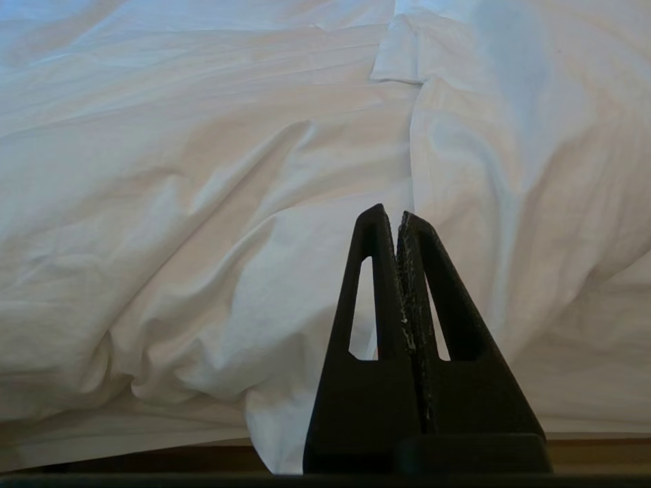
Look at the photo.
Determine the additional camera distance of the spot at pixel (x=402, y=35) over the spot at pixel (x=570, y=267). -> 0.201 m more distance.
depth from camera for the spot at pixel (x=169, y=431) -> Somewhere near 0.468 m.
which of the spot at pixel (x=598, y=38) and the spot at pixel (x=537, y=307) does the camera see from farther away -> the spot at pixel (x=598, y=38)
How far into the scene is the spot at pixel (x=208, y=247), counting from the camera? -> I'd say 0.305 m.
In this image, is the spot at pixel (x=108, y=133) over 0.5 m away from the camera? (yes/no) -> No
